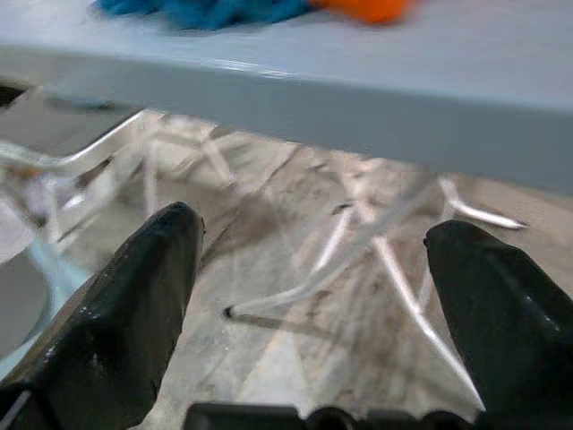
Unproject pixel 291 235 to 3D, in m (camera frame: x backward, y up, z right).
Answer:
(-1.055, -0.063, 0.015)

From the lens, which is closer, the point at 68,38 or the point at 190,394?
the point at 68,38

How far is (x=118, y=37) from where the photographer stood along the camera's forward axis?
226 mm

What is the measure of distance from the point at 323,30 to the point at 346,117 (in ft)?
0.165

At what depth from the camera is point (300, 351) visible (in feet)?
2.785

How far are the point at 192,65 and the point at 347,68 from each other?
8.7 cm

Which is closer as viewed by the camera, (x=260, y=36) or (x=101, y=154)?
(x=260, y=36)

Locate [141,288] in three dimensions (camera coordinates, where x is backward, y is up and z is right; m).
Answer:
(-0.065, -0.013, -0.026)

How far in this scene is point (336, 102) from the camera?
160 mm

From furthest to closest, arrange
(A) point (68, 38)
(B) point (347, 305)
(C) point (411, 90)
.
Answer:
(B) point (347, 305)
(A) point (68, 38)
(C) point (411, 90)

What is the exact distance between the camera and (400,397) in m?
0.759

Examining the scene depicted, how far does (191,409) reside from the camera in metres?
0.051

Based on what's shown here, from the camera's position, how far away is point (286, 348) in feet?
2.822

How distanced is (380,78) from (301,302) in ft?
2.704

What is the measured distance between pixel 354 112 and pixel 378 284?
0.817m

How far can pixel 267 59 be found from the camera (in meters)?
0.173

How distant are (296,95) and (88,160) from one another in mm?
733

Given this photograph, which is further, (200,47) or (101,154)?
(101,154)

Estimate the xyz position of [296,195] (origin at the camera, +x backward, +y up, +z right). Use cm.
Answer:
(-115.3, 5.6, 3.4)

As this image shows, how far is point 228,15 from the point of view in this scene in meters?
0.204

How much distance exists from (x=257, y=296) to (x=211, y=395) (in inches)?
9.85

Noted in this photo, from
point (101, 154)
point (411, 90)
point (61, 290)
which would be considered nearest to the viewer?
point (411, 90)

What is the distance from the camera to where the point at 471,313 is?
0.080 metres
